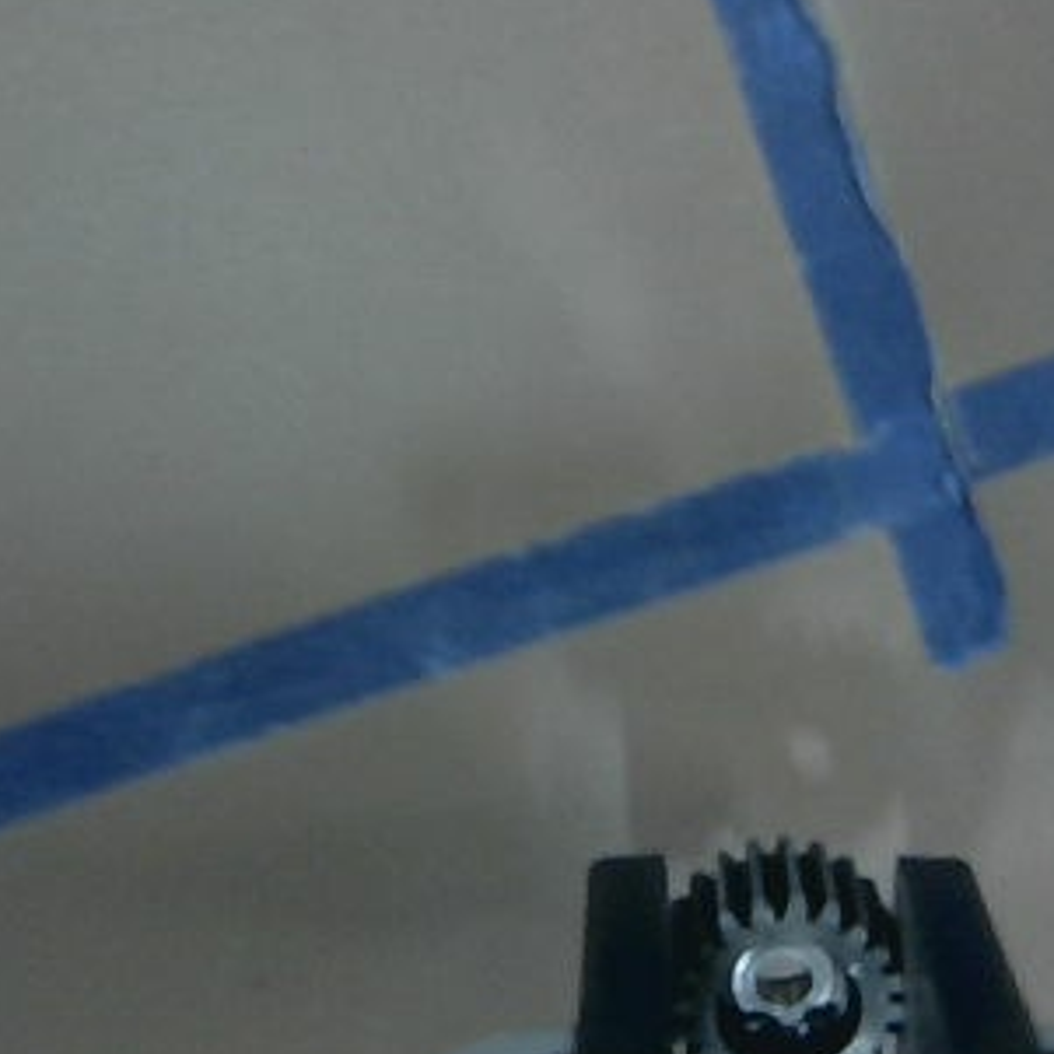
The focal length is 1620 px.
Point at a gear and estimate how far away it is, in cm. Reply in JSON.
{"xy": [789, 933], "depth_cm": 14.2}
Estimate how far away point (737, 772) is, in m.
0.170
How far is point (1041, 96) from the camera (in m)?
0.155
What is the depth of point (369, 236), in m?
0.156
